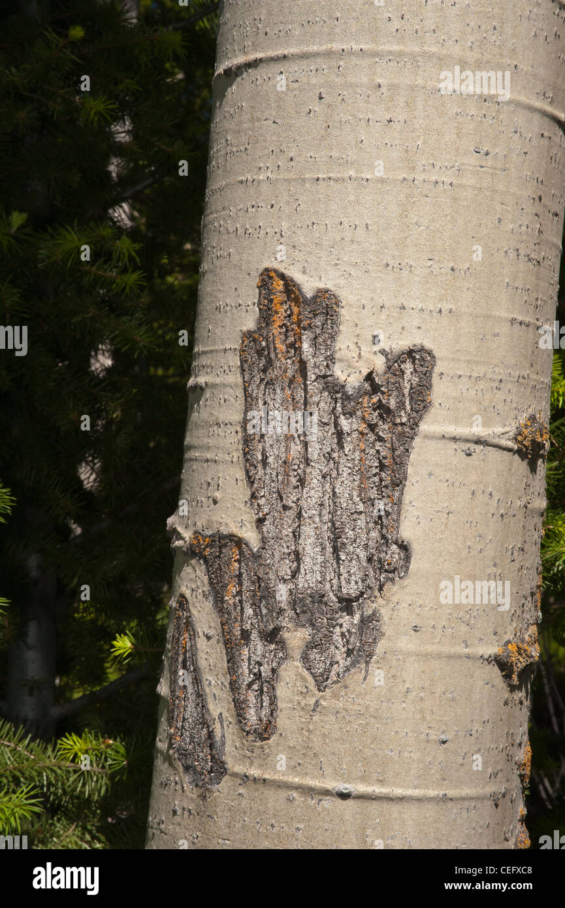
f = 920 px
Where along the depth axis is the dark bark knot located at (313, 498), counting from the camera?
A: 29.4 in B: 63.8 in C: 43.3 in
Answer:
A
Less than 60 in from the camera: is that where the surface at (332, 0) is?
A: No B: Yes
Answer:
B
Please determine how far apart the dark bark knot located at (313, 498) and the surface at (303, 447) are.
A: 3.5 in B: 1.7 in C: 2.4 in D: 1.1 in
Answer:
B
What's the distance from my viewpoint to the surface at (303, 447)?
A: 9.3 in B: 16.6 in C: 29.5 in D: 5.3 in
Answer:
C
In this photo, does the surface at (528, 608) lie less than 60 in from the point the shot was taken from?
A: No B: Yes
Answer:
B
